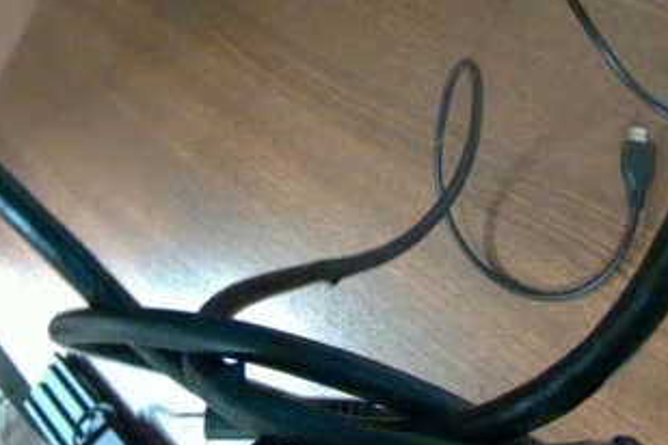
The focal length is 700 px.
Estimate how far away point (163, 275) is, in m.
0.638
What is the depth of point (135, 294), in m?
0.651
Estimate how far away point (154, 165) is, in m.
0.675
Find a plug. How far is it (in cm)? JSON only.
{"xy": [640, 150], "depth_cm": 45.0}
